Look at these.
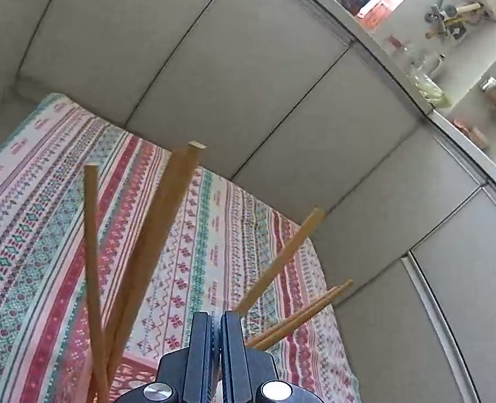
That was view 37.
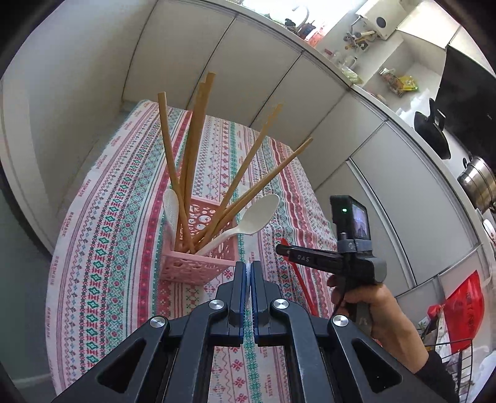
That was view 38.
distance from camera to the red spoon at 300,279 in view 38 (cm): 34.9
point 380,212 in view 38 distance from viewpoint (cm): 71.2
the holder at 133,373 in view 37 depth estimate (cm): 20.0
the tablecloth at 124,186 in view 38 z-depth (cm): 27.4
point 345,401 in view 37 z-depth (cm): 45.5
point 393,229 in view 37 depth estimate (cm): 106.3
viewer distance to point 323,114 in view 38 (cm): 104.8
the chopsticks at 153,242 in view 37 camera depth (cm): 16.7
